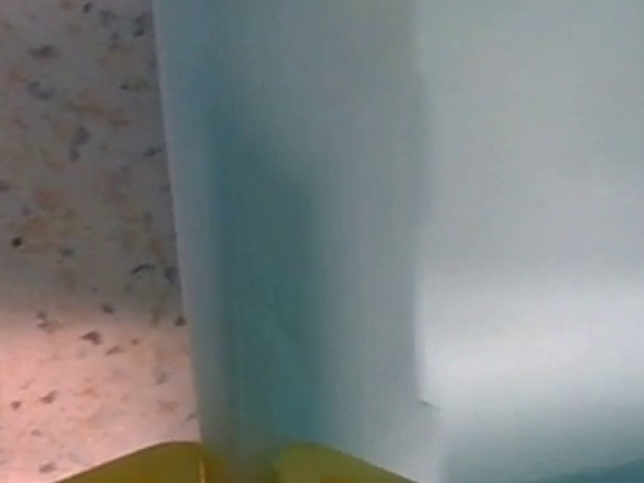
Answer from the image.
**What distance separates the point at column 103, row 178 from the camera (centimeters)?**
Roughly 12.7 cm from the viewpoint.

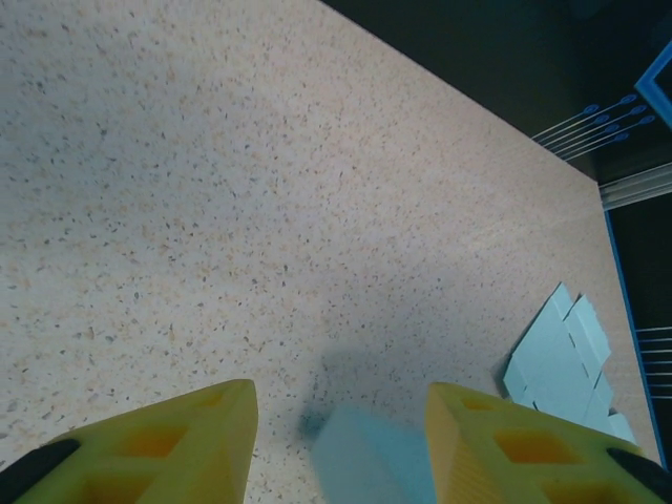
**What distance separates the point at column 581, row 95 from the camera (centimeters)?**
Roughly 52.5 cm from the viewpoint.

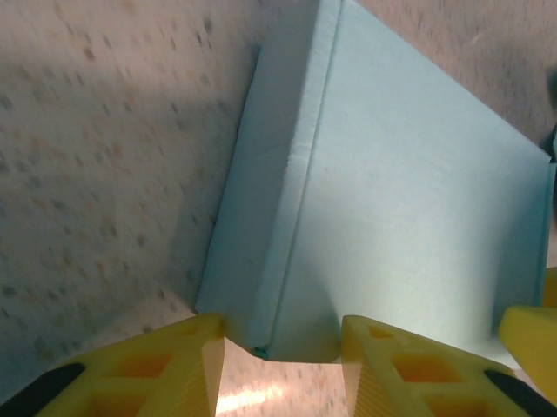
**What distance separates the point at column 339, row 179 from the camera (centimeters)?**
Roughly 9.7 cm from the viewpoint.

